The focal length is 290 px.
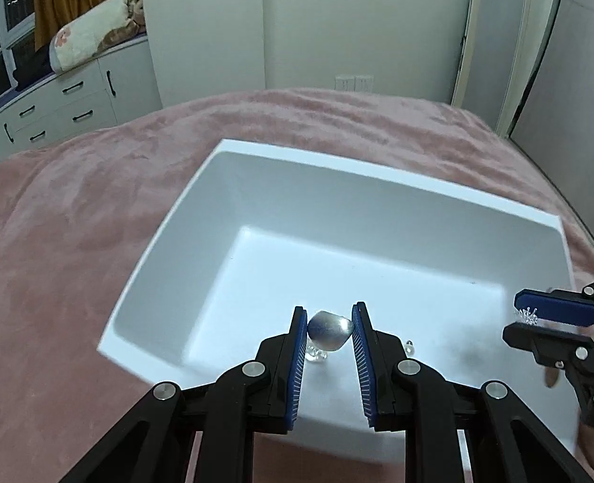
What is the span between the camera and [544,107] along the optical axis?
0.975 meters

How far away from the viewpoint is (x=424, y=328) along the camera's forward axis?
225 mm

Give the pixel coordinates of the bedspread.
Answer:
(38, 246)

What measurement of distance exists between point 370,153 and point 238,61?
2.463 feet

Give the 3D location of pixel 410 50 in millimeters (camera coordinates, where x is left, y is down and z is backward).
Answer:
(-447, -790, -945)

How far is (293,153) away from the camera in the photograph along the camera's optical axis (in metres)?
0.209

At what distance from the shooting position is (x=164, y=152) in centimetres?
36.3

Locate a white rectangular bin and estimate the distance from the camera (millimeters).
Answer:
[369, 180], 194 millimeters

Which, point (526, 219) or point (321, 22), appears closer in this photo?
point (526, 219)

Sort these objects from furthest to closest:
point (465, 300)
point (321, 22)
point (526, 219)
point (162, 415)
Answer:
1. point (321, 22)
2. point (465, 300)
3. point (526, 219)
4. point (162, 415)

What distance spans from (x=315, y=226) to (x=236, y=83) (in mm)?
850

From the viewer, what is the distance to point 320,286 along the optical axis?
0.837ft

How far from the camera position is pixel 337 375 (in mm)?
209

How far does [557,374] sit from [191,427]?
0.701 feet

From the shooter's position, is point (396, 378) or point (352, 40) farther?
point (352, 40)

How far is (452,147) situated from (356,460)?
0.377 metres

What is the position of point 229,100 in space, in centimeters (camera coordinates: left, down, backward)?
(11.8, -23.5, -43.8)

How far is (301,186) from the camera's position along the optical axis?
0.731 ft

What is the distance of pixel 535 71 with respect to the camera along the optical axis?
0.943 metres
